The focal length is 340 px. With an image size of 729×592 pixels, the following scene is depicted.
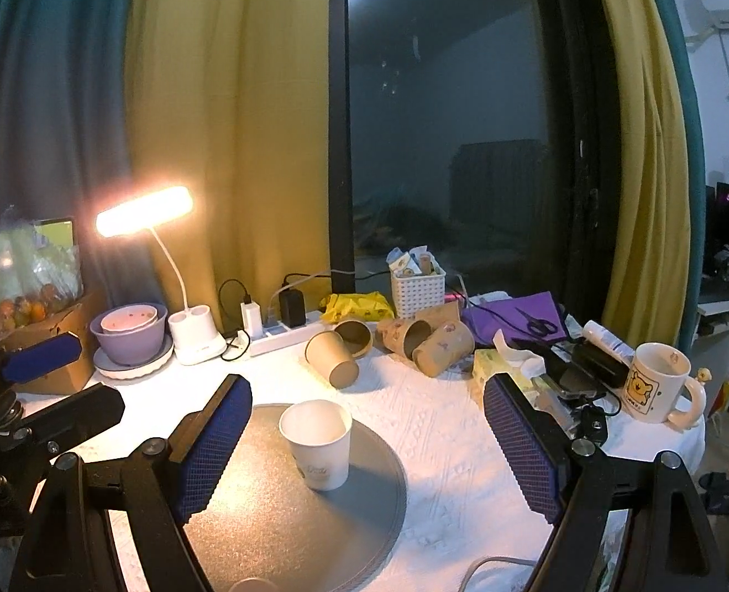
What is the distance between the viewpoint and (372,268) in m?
0.756

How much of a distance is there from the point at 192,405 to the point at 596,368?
2.042 ft

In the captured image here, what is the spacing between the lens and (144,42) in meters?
0.375

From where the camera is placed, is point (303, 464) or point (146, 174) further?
point (146, 174)

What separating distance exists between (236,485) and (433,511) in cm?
21.0

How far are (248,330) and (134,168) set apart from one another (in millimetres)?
372

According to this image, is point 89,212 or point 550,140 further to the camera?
point 550,140

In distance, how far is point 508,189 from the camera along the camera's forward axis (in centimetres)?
99.3

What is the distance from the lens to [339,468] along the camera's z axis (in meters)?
0.307

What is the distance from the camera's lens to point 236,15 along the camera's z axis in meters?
0.438

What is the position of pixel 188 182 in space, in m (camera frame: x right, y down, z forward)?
(-0.308, -0.194, 0.513)

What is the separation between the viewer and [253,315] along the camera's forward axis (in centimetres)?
60.7

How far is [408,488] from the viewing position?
1.037 feet

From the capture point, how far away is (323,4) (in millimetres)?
434

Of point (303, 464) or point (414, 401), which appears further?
point (414, 401)

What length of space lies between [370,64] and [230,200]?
48.7cm

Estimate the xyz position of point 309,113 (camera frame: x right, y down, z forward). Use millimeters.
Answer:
(-97, -318, 527)
